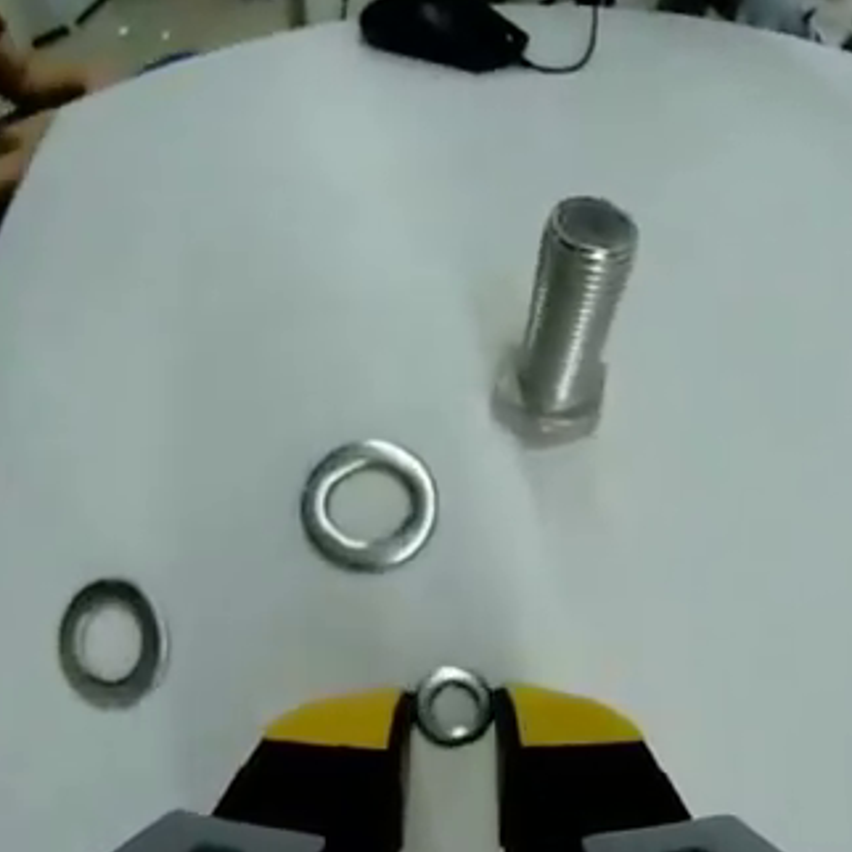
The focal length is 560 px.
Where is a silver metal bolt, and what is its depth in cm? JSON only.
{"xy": [549, 395], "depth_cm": 14.1}
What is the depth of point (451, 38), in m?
0.253
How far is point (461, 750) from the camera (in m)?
0.116
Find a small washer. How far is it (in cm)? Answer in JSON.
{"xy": [448, 678], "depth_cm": 12.4}
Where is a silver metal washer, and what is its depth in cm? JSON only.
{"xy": [361, 554], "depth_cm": 13.8}
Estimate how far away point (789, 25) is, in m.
1.101
